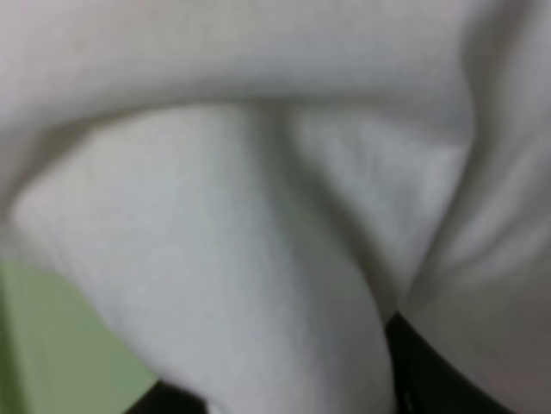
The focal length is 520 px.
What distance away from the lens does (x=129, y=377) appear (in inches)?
8.55

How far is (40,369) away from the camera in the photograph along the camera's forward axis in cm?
22.5

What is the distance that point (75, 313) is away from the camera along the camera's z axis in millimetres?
216

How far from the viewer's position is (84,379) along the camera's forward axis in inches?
8.70

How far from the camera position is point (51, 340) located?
22.1cm

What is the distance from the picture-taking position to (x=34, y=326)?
8.72 inches

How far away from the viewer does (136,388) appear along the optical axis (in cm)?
21.7
